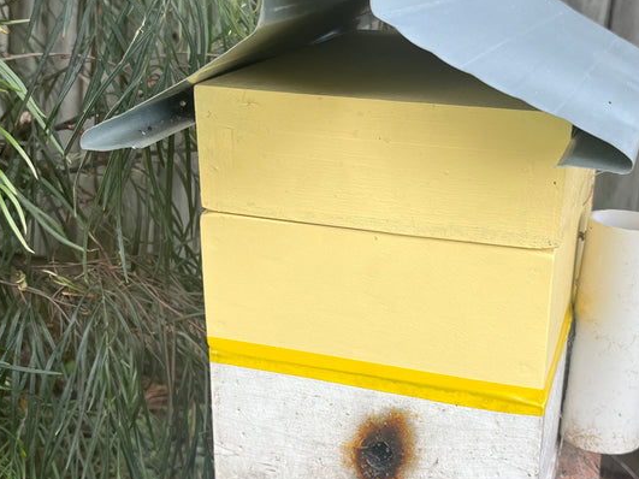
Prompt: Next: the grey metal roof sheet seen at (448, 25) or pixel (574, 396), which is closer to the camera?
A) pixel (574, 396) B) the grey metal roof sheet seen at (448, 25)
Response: B

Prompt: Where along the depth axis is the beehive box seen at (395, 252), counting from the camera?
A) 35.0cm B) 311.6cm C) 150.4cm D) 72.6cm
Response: D

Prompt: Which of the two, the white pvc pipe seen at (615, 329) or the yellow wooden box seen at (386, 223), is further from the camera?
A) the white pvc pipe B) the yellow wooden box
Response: A

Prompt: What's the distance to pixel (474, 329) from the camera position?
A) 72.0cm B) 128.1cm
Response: A

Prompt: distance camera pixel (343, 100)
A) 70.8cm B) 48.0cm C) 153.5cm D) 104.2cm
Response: A

